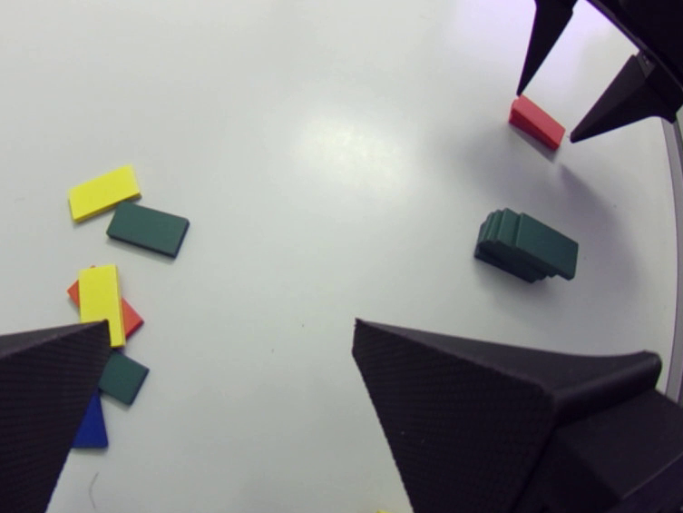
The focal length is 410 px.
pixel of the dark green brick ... (121, 378)
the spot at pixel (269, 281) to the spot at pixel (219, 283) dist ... 1.0 inches
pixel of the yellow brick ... (101, 302)
